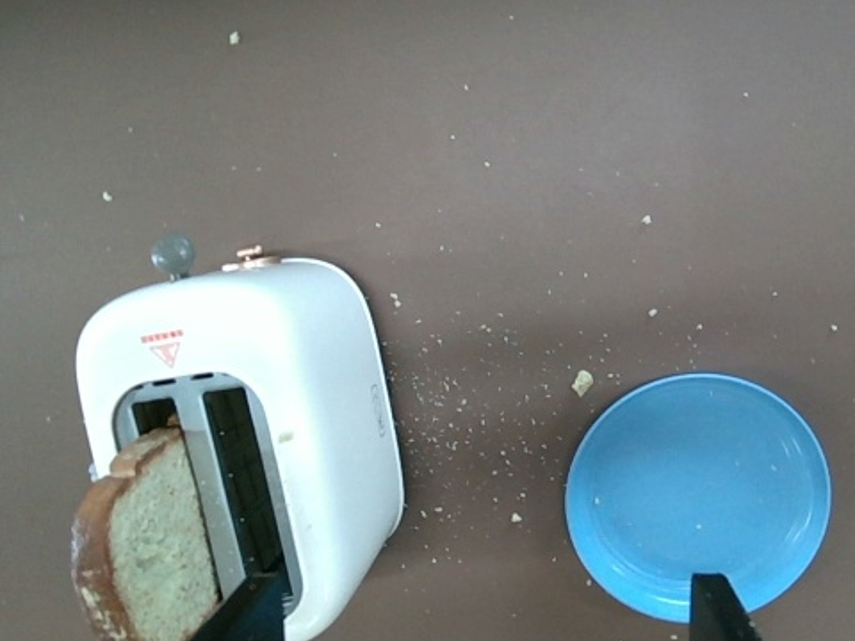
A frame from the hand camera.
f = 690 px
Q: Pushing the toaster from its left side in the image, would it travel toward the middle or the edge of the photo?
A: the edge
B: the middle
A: B
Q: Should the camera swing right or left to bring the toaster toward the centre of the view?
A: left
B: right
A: A
